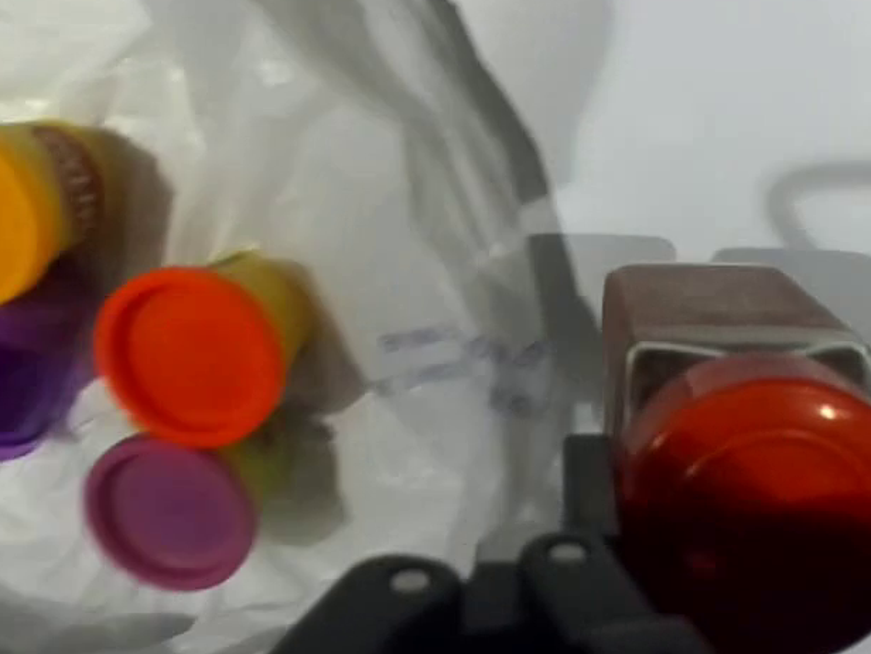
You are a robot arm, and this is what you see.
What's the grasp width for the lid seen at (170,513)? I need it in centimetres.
5.0
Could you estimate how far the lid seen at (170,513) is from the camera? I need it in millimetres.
305
